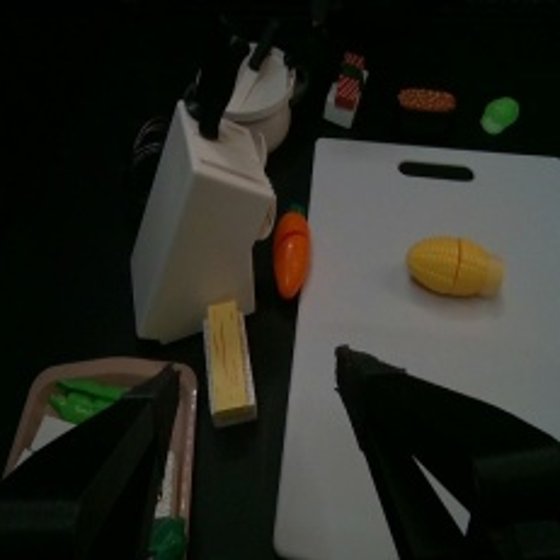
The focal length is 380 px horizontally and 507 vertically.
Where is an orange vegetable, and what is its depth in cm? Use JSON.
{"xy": [292, 250], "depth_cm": 35.0}
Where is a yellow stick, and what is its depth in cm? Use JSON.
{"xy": [229, 360], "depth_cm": 30.1}
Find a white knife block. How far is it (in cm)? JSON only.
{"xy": [192, 219], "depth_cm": 26.6}
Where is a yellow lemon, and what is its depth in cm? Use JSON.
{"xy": [452, 265], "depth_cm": 32.4}
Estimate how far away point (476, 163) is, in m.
0.424
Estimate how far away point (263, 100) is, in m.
0.407
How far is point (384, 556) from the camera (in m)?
0.260
